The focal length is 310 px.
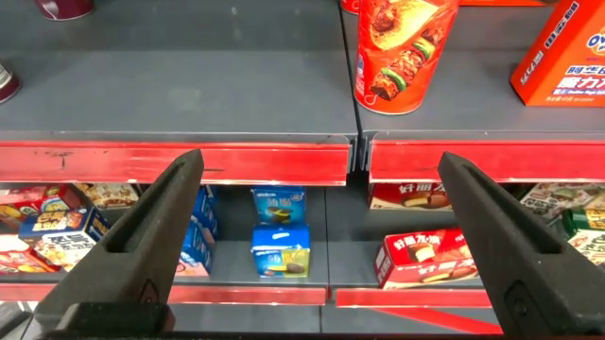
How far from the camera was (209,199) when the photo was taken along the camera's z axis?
62.2 cm

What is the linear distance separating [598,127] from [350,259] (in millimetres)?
452

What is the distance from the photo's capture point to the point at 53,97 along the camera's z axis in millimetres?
312

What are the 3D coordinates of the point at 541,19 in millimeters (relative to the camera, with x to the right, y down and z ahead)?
(296, -186, 379)

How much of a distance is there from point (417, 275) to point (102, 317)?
560mm

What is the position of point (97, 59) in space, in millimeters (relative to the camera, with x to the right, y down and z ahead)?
(-234, -126, 352)

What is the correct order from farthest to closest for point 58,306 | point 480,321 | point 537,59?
point 480,321 > point 537,59 > point 58,306

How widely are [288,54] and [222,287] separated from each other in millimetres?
457

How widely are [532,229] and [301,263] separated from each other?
49.7 cm

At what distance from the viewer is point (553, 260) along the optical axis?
0.248 feet

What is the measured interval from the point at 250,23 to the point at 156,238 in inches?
14.92

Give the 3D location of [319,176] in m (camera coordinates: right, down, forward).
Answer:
(0.016, 0.006, 0.278)

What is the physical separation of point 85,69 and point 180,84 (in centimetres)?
11.6

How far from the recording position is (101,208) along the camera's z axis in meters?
0.689

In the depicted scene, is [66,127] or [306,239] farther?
[306,239]

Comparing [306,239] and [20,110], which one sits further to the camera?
[306,239]

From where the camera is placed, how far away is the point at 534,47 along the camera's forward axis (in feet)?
0.889

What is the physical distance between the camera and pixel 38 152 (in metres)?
0.278

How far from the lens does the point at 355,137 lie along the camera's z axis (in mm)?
275

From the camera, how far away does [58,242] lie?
524 mm

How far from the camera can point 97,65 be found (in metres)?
0.346

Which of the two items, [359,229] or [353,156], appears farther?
[359,229]

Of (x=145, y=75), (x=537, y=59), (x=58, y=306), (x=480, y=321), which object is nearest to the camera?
(x=58, y=306)
